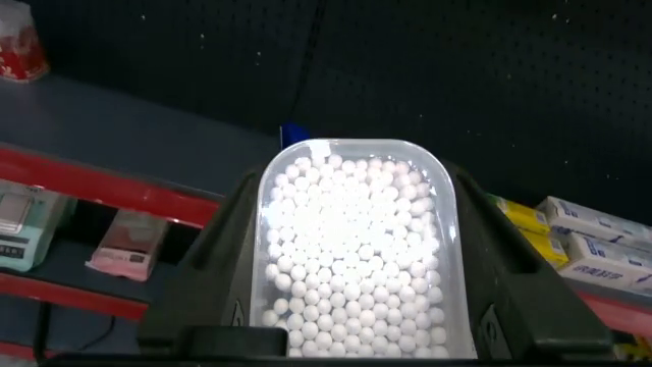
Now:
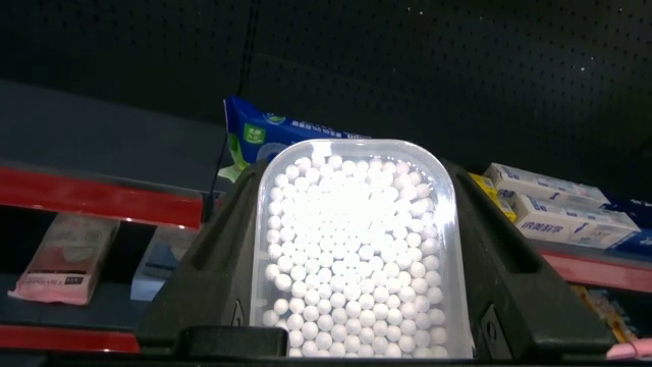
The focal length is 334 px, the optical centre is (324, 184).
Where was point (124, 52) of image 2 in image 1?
[193, 58]
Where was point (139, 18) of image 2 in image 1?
[208, 28]
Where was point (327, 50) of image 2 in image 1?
[385, 64]
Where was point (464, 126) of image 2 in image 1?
[522, 148]
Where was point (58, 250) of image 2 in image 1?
[125, 229]
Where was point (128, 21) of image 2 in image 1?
[199, 30]
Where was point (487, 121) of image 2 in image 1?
[549, 145]
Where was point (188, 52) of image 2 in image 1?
[251, 60]
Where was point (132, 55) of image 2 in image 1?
[200, 61]
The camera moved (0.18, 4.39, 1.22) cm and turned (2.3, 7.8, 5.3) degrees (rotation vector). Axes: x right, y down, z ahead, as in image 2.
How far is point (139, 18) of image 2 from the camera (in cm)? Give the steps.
Match in image 1: (208, 28)
Lens distortion: small
Without the rotation = (208, 28) rotated by (-2.3, -7.8, -5.3) degrees = (143, 49)
Disparity in y = 49 - 18 = 31 px
Pixels from centre = 49 - 184 = -135 px
Depth = (focal length × move down - pixels from centre × move ahead) / disparity = (334 × 4.39 - (-135) × 1.22) / 31 = (1466.26 - (-164.7)) / 31 = 1630.96 / 31 = 52.6 cm
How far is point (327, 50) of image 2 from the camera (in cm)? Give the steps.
Match in image 1: (385, 64)
Lens distortion: small
Without the rotation = (385, 64) rotated by (-2.3, -7.8, -5.3) degrees = (328, 77)
Disparity in y = 77 - 50 = 27 px
Pixels from centre = 77 - 184 = -107 px
Depth = (focal length × move down - pixels from centre × move ahead) / disparity = (334 × 4.39 - (-107) × 1.22) / 27 = (1466.26 - (-130.54)) / 27 = 1596.8 / 27 = 59.1 cm
